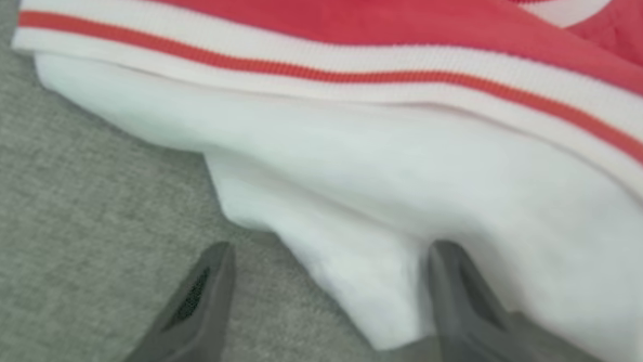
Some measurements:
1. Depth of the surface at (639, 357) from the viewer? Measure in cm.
approximately 10.7 centimetres
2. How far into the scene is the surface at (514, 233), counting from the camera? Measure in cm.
approximately 9.7 centimetres
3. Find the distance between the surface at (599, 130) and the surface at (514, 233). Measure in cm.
approximately 2.5 centimetres
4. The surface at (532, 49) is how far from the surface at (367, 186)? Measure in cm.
approximately 4.4 centimetres
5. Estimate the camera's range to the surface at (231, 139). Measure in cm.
approximately 10.5 centimetres
